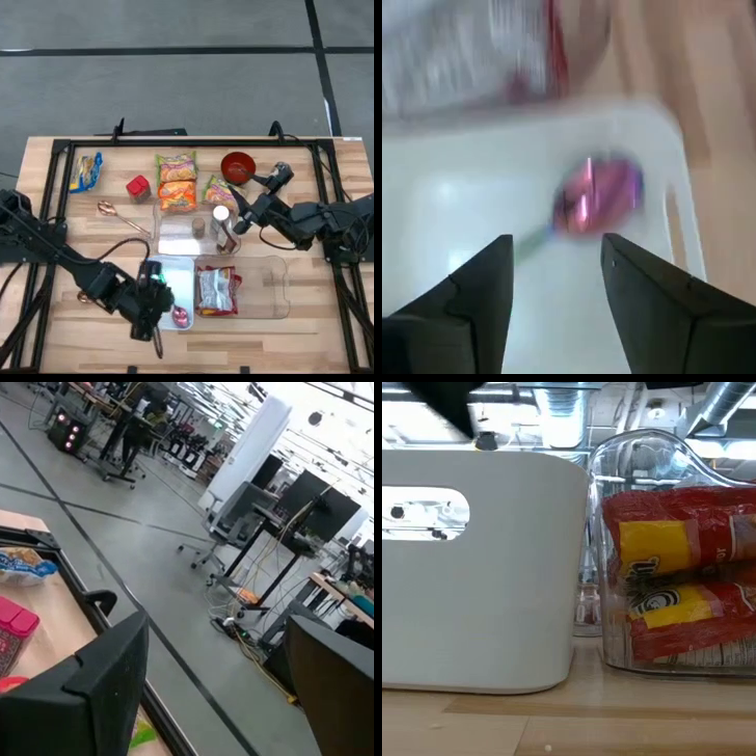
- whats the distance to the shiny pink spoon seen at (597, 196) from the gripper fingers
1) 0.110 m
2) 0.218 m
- 1) 0.110 m
